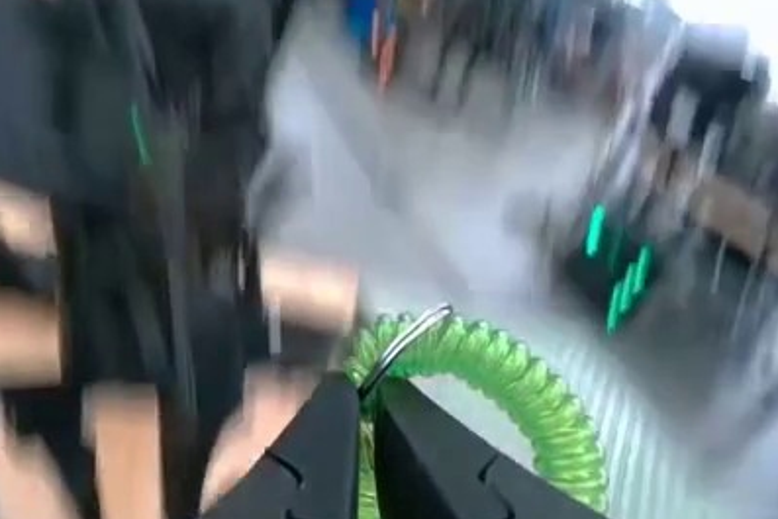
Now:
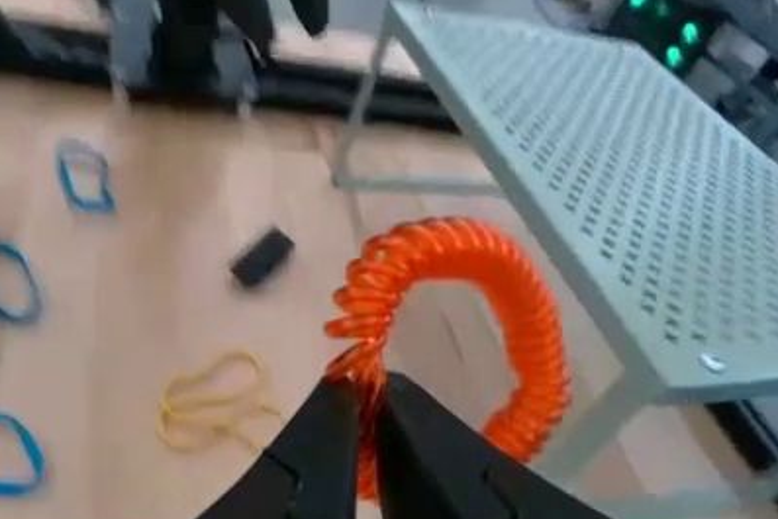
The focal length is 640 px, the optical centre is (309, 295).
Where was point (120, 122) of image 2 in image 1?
hidden
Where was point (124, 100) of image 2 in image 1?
hidden
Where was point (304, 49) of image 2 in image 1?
[286, 295]
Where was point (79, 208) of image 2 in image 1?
hidden
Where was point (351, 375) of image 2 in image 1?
on the gripper
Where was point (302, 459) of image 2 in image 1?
on the gripper
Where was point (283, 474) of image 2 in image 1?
on the gripper
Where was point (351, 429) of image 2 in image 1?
on the gripper
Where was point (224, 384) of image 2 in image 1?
out of view
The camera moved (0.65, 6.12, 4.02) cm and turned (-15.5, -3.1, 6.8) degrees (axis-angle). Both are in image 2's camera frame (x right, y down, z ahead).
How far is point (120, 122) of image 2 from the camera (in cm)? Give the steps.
Match in image 1: hidden, so can't triangulate
Depth ≈ 51.7 cm
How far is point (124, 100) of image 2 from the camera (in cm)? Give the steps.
Match in image 1: hidden, so can't triangulate
Depth ≈ 53.7 cm
